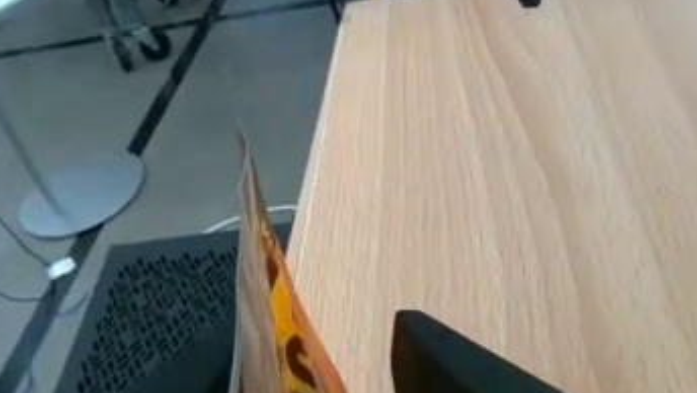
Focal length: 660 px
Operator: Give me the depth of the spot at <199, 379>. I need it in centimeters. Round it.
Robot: Its depth is about 8 cm.
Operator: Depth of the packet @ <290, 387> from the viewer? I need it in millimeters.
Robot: Looks like 104 mm.
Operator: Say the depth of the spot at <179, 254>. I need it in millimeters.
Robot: Approximately 755 mm.
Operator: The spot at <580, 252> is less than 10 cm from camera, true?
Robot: no
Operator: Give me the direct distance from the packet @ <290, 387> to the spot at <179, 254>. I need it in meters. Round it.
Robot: They're about 0.68 m apart.
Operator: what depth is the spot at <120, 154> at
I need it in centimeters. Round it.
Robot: Somewhere near 203 cm.
